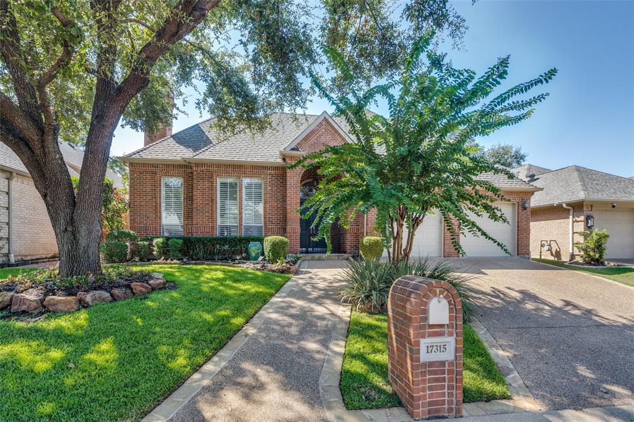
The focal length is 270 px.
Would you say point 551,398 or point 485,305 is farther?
point 485,305

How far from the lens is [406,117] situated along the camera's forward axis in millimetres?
4730

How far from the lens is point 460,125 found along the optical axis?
4.55m

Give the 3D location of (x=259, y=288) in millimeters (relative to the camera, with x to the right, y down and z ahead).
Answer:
(-1301, 1733, 6145)

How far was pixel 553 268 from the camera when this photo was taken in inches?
366

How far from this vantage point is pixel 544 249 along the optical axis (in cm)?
1448

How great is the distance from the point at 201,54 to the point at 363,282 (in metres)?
8.13

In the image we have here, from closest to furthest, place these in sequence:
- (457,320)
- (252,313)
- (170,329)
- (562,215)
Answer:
(457,320)
(170,329)
(252,313)
(562,215)

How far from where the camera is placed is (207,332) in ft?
12.8

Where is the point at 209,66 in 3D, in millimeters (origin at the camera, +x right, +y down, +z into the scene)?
(-3239, -4359, 8242)

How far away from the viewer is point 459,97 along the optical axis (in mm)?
4609

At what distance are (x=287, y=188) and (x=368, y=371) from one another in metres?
8.32

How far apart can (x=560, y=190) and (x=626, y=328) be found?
1255cm

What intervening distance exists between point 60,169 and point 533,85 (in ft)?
28.9

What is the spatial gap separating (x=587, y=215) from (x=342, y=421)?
1544 centimetres

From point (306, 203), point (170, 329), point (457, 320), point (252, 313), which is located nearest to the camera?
point (457, 320)

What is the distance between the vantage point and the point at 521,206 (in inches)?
474

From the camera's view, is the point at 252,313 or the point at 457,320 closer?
the point at 457,320

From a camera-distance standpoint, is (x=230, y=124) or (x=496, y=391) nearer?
(x=496, y=391)

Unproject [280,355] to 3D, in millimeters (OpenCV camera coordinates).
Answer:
(-459, 1831, 3461)

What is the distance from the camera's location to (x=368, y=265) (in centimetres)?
544

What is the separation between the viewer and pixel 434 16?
22.0 feet

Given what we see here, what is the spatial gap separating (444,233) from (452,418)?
33.9 ft
